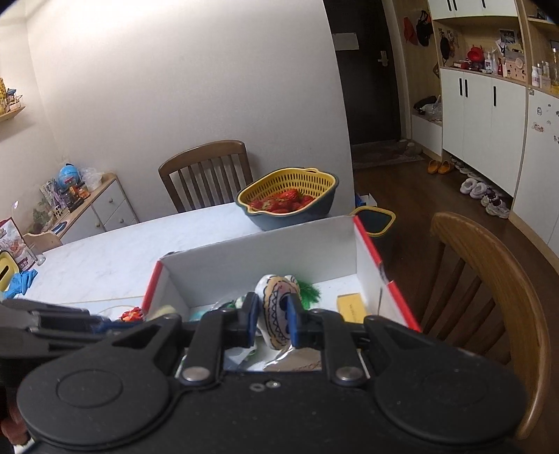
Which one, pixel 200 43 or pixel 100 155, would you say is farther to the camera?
pixel 100 155

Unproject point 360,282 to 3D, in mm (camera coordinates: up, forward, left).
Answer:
(-66, 368, -127)

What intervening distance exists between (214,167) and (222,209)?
2.279 feet

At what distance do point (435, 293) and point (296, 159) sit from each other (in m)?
0.984

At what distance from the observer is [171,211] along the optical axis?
1434mm

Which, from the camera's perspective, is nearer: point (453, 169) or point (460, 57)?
point (460, 57)

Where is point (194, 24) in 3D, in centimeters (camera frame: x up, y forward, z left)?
(98.8, 85.7, 37.2)

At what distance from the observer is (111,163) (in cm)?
122.5

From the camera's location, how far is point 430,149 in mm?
2253

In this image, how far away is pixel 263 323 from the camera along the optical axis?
0.419 feet

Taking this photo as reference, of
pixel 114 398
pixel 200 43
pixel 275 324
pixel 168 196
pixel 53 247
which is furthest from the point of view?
pixel 168 196

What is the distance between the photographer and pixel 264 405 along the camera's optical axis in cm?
4.7

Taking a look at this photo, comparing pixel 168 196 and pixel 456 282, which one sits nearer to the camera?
pixel 456 282

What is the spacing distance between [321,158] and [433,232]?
941 millimetres

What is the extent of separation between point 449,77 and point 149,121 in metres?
2.266

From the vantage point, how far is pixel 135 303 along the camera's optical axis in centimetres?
44.1

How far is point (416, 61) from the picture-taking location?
201.8 centimetres

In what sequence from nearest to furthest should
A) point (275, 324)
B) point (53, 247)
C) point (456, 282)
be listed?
point (275, 324)
point (456, 282)
point (53, 247)

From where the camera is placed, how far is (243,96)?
1.098 m

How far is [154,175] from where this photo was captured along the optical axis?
1297 mm

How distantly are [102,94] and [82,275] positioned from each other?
102.3 centimetres

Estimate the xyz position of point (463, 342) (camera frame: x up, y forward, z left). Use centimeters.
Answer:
(-21.0, 38.9, -37.9)

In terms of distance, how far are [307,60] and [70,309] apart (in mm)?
1267
